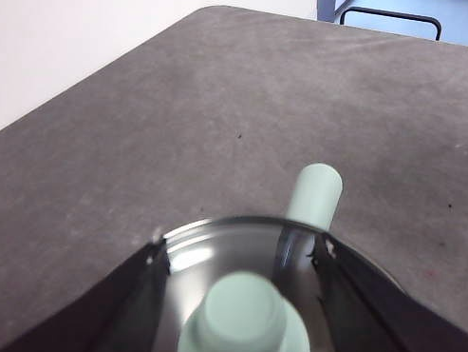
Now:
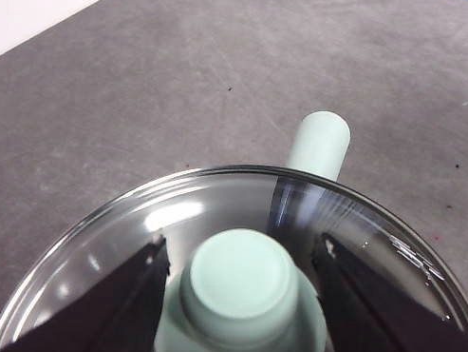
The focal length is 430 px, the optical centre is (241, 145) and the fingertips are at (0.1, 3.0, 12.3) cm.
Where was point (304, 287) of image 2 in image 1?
[293, 319]
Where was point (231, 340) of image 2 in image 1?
out of view
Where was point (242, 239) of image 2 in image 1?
[245, 282]
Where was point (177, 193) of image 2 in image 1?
[193, 241]
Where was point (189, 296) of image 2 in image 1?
[202, 325]
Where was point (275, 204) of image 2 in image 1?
[280, 247]
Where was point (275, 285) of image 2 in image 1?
[270, 318]
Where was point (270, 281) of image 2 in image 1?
[266, 314]
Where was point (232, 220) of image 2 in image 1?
[240, 264]
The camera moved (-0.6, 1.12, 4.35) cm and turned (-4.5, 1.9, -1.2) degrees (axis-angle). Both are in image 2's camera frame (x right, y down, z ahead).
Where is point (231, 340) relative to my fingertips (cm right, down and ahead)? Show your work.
Match in image 1: out of view, so can't triangulate
Depth by eye ~ 10.4 cm
Right of the camera = (x - centre x) * depth / focal length = (231 - 241) * 10.4 / 430 = -0.2 cm
Down from the camera = (y - centre y) * depth / focal length = (340 - 145) * 10.4 / 430 = 4.7 cm
Offset = (right, down, depth) - fingertips = (-0.2, 4.7, 10.4) - (0.1, 3.0, 12.3) = (-0.3, 1.7, -1.9) cm
Is that point where the fingertips would close? yes
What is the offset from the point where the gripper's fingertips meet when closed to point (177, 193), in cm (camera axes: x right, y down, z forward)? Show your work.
Match in image 1: (193, 241)
Lens distortion: small
Without the rotation = (193, 241) rotated by (4.5, -1.9, 1.2) degrees = (178, 205)
Shift in y = 205 - 193 = 12 px
Pixels from centre = 205 - 145 = 60 px
Depth = (focal length * move down - pixels from centre * move ahead) / shift = (430 * 1.12 - 60 * 4.35) / 12 = (481.6 - 261) / 12 = 220.6 / 12 = 18.4 cm
Right of the camera = (x - centre x) * depth / focal length = (177 - 241) * 18.4 / 430 = -2.7 cm
Down from the camera = (y - centre y) * depth / focal length = (193 - 145) * 18.4 / 430 = 2.1 cm
Offset = (right, down, depth) - fingertips = (-2.7, 2.1, 18.4) - (0.1, 3.0, 12.3) = (-2.8, -0.9, 6.1) cm
Is that point where the fingertips would close? no
